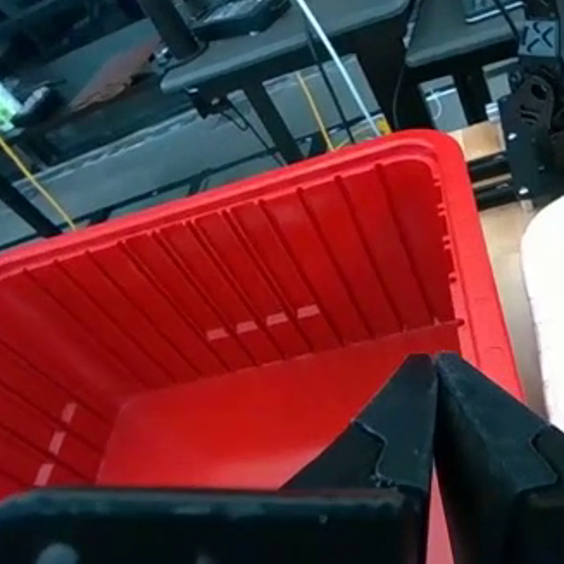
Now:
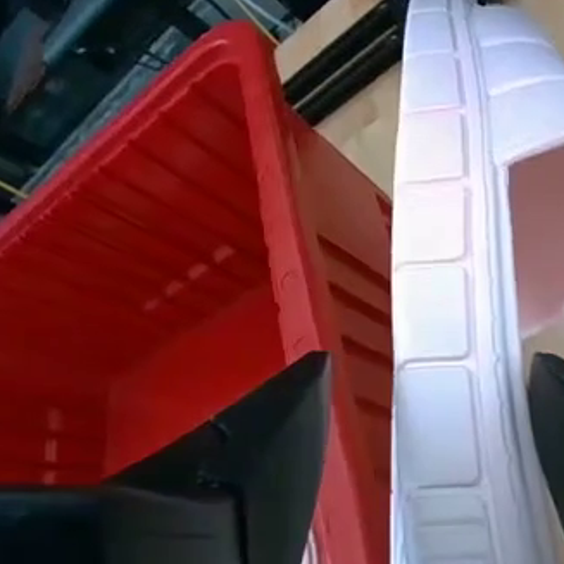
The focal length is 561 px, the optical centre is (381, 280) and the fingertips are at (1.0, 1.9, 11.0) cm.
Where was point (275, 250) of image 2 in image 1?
[479, 327]
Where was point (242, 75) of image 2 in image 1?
[440, 176]
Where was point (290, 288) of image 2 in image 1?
[495, 360]
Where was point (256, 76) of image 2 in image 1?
[460, 183]
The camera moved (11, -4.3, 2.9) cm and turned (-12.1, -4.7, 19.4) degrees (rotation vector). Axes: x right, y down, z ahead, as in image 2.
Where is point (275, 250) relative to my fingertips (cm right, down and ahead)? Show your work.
Match in image 1: (479, 327)
Lens distortion: small
With the camera's turn undone = (479, 327) rotated by (12.1, 4.7, -19.4) degrees = (518, 166)
Parallax in x = 518 - 275 = 243 px
Pixels from centre = 518 - 381 = 137 px
Depth = (focal length * move right - pixels from centre * move ahead) / parallax = (561 * 11 - 137 * 2.9) / 243 = (6171 - 397.3) / 243 = 5773.7 / 243 = 23.8 cm
Right of the camera = (x - centre x) * depth / focal length = (275 - 381) * 23.8 / 561 = -4.5 cm
Down from the camera = (y - centre y) * depth / focal length = (250 - 280) * 23.8 / 561 = -1.3 cm
From the fingertips = (right, down, depth) - fingertips = (-4.5, -1.3, 23.8) - (1.0, 1.9, 11.0) = (-5.5, -3.2, 12.8) cm
Between the fingers? no
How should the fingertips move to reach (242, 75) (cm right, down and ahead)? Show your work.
Match in image 1: (440, 176)
Lens distortion: small
With the camera's turn undone = (440, 176) rotated by (12.1, 4.7, -19.4) degrees = (430, 24)
Parallax in x = 430 - 242 = 188 px
Pixels from centre = 430 - 381 = 49 px
Depth = (focal length * move right - pixels from centre * move ahead) / parallax = (561 * 11 - 49 * 2.9) / 188 = (6171 - 142.1) / 188 = 6028.9 / 188 = 32.1 cm
Right of the camera: about -8.0 cm
Down from the camera: about -11.9 cm
From the fingertips = (right, down, depth) - fingertips = (-8.0, -11.9, 32.1) - (1.0, 1.9, 11.0) = (-9.0, -13.8, 21.1) cm
Between the fingers? no
